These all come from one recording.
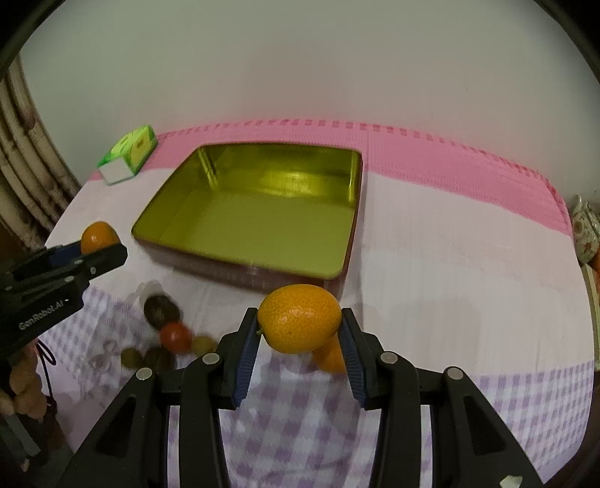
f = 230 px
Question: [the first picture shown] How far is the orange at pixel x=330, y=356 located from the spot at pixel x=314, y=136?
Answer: Just about 13.7 inches.

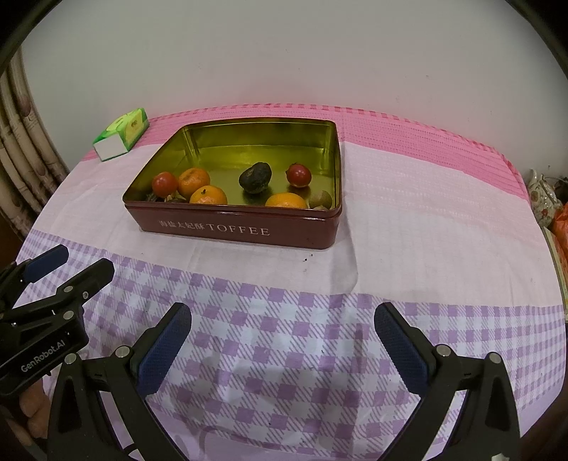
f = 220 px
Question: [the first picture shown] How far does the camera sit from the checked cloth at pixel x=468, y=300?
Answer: Looks like 6.9 inches.

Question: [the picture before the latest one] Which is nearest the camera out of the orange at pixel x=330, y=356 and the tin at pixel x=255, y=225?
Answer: The orange, I think.

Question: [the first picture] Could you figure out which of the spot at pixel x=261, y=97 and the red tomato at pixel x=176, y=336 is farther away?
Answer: The spot at pixel x=261, y=97 lies farther out.

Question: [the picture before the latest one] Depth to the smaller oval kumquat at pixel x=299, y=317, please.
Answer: It's 3.8 inches away.

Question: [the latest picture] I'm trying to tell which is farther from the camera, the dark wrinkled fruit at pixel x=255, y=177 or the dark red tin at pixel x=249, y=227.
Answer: The dark wrinkled fruit is the farther one.

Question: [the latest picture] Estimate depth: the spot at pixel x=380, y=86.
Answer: It's roughly 13.0 inches from the lens.

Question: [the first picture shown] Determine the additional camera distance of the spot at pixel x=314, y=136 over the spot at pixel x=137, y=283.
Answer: The spot at pixel x=314, y=136 is 5.5 inches farther back.

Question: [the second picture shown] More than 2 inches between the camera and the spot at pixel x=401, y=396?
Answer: yes

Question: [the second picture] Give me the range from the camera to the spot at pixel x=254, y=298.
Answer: Estimated at 7.1 inches.

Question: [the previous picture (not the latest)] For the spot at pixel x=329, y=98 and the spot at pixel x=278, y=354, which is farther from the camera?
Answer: the spot at pixel x=329, y=98

